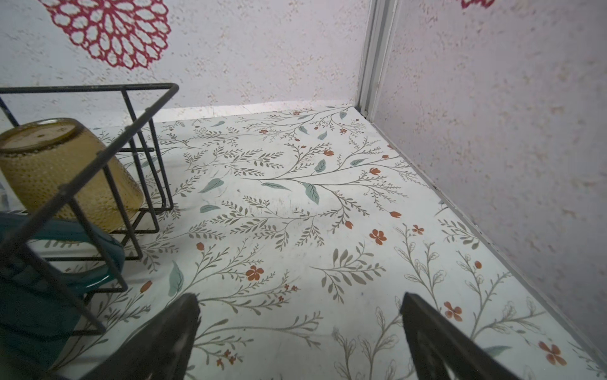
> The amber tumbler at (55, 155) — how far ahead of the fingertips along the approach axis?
88 mm.
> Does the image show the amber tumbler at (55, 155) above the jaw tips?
Yes.
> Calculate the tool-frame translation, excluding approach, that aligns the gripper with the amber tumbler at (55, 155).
178 mm left, then 36 mm up.
